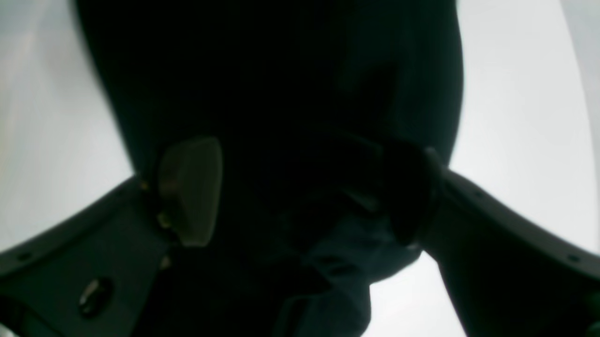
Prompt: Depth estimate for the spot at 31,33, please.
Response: About 0.131m

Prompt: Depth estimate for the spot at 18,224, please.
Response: About 0.144m

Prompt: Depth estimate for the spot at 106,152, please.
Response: About 0.151m

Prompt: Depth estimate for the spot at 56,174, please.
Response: About 0.145m

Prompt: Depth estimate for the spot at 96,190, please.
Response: About 0.154m

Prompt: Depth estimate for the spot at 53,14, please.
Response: About 0.134m

